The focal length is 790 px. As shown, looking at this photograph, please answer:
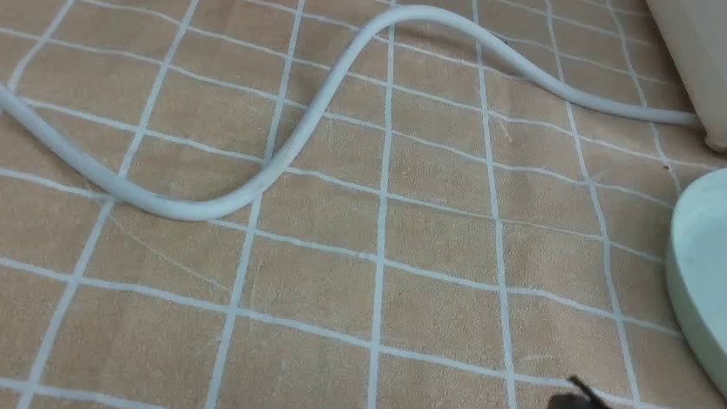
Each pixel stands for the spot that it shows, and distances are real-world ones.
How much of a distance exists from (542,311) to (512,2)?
9.35 inches

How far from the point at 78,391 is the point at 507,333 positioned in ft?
0.46

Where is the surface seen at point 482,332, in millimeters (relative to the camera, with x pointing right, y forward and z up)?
(41, 268, -44)

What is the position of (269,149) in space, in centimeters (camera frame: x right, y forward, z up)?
(-3.6, 30.2, 2.1)

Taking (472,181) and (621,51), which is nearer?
(472,181)

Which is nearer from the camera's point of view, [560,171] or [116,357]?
[116,357]

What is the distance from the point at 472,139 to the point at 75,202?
0.562ft

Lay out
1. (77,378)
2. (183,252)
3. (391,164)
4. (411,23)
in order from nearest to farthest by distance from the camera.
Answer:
(77,378)
(183,252)
(391,164)
(411,23)

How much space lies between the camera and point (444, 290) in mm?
276

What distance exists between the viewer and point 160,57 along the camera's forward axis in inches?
12.62

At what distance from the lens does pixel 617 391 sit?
0.27m

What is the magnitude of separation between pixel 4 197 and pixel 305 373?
108 millimetres

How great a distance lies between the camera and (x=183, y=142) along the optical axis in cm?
29.0

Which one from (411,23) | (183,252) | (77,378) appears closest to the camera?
(77,378)

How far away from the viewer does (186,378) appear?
8.67 inches

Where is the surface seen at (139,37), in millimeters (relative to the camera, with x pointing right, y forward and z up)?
(-91, 325, 68)

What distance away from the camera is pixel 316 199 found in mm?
290

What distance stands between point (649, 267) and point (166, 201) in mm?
193

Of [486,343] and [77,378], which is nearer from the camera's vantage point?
[77,378]

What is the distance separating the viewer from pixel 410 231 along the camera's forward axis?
29.2cm

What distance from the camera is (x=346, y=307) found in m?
0.26

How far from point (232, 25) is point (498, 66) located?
134mm

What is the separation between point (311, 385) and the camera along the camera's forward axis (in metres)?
0.23
